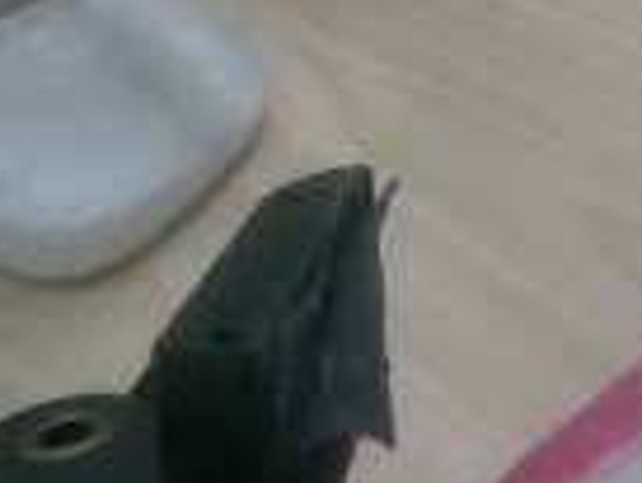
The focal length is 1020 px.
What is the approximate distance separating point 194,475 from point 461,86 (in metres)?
0.19

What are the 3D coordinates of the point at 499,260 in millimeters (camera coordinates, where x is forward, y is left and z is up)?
(212, -37, -4)

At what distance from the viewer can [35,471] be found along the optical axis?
6.7 centimetres

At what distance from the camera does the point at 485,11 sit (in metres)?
0.26

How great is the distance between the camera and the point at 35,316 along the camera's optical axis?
22.3cm

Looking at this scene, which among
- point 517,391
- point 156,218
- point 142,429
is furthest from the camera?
point 156,218

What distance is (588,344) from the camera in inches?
7.68

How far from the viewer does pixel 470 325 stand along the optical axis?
203 millimetres

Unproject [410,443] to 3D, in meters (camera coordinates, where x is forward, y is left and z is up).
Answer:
(0.189, -0.017, -0.037)

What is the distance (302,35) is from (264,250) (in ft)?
0.62

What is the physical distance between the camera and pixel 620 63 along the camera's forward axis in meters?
0.24

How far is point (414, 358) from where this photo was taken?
200 millimetres

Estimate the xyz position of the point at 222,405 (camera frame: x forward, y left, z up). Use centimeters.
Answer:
(7.1, 0.6, -1.1)

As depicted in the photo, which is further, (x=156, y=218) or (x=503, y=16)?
(x=503, y=16)

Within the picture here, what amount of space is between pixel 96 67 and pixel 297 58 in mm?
77

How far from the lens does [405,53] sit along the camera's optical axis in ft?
0.84

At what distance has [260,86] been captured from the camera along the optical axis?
24.2cm

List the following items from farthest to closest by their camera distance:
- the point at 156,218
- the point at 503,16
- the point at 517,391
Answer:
1. the point at 503,16
2. the point at 156,218
3. the point at 517,391

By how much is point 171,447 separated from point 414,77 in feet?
0.62

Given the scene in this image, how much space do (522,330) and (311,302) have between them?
0.13 meters

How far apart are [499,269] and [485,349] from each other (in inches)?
0.76
